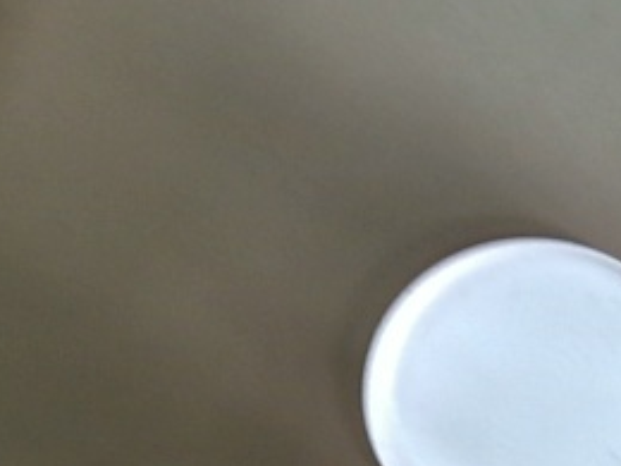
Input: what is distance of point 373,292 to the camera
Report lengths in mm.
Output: I'd say 515 mm.
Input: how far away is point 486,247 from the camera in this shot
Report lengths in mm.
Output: 474 mm from the camera.
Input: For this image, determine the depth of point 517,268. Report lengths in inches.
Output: Its depth is about 19.3 in.
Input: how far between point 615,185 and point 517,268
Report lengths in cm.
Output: Approximately 6.8 cm.
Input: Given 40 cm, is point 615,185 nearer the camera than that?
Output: Nope
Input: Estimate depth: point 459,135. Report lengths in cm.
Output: Depth: 48.7 cm.
